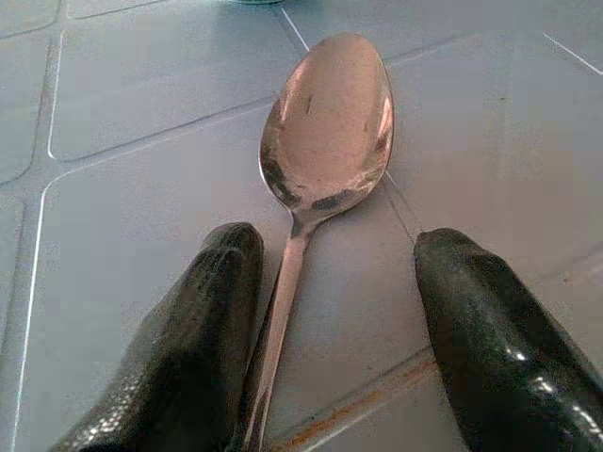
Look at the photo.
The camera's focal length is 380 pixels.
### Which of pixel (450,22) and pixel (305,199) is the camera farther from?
It's pixel (450,22).

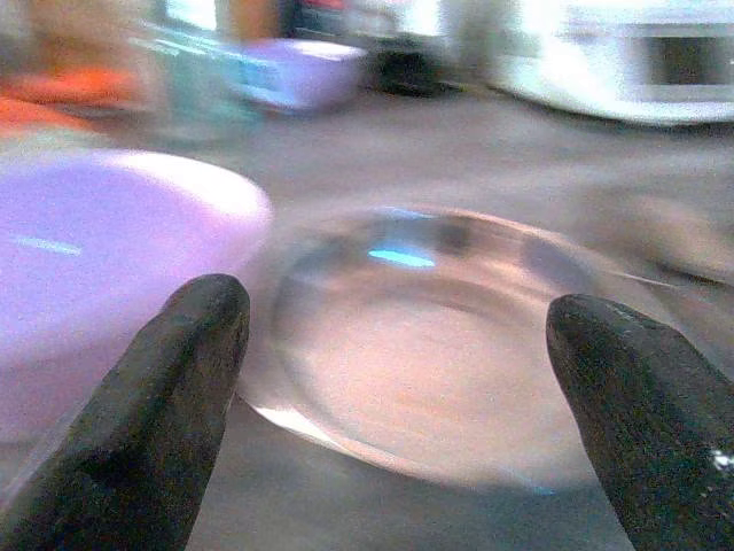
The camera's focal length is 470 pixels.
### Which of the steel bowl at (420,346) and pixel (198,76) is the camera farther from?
It's pixel (198,76).

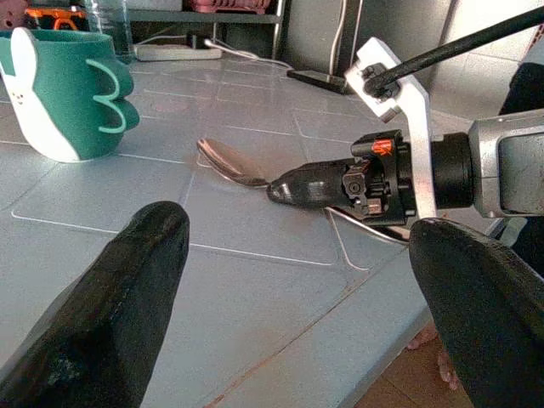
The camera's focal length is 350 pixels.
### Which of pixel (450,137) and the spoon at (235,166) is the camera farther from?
It's the spoon at (235,166).

